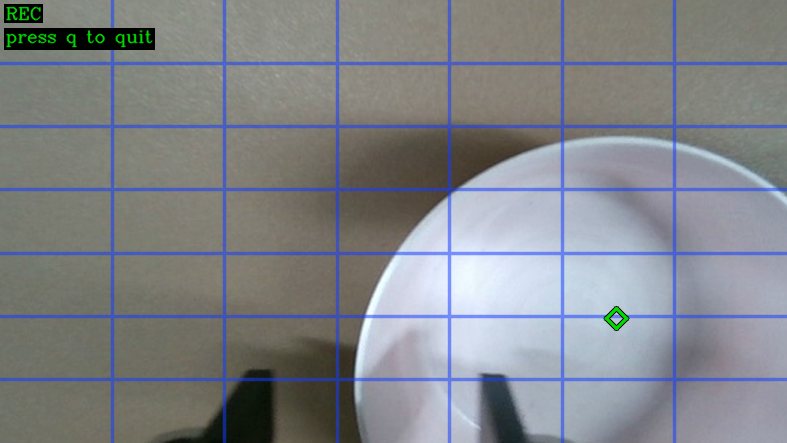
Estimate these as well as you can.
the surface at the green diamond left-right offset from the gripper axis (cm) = 7.4 to the right
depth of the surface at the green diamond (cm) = 18.1
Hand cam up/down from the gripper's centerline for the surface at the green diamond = up
